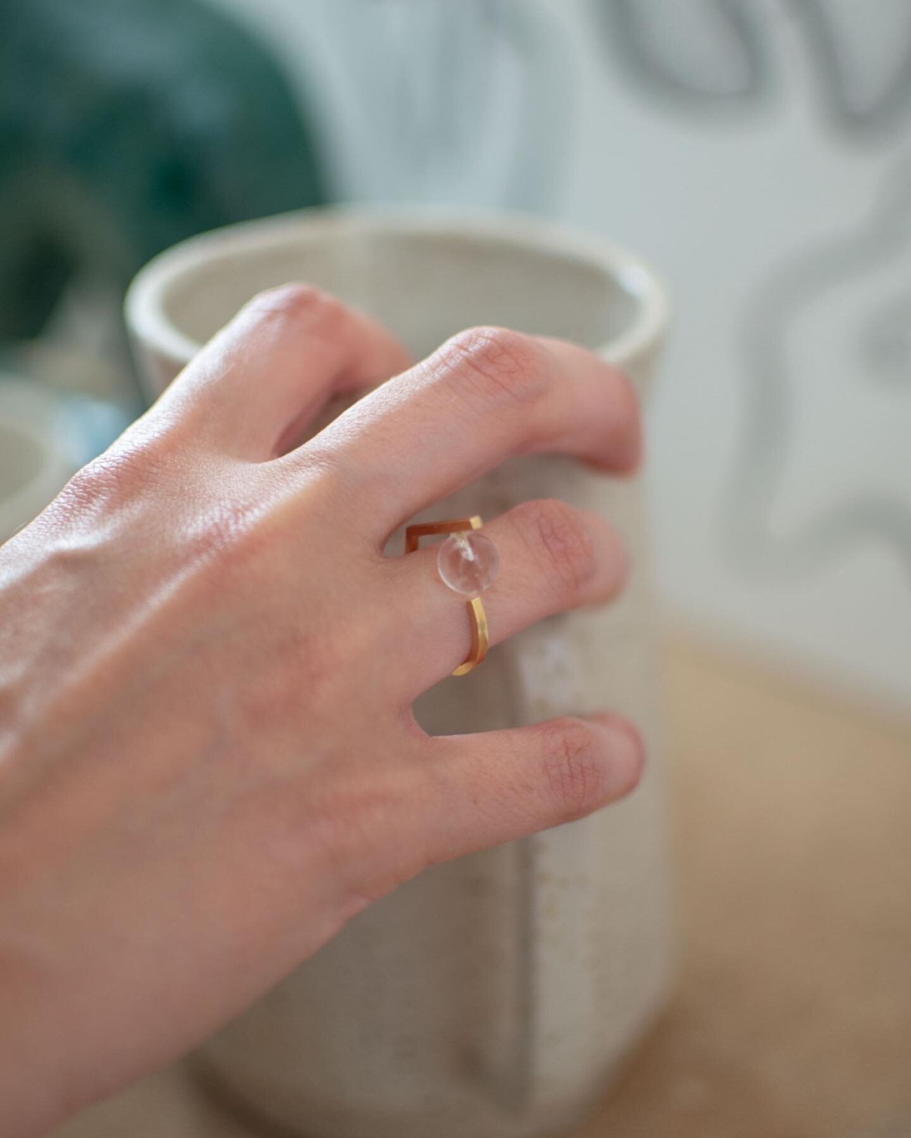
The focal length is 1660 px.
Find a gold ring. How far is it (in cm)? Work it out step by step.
Location: (464, 574)
Opposite edges: (451, 520), (483, 658)
Size in pixels = sqrt((483 - 451)**2 + (658 - 520)**2) = 142 px
True size ~ 2.0 cm
Distance = focal length * true size / size in pixels = 1660 * 2.0 / 142 = 23.4 cm
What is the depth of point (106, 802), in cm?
21.8
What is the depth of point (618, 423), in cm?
25.2
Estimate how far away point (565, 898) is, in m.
0.274
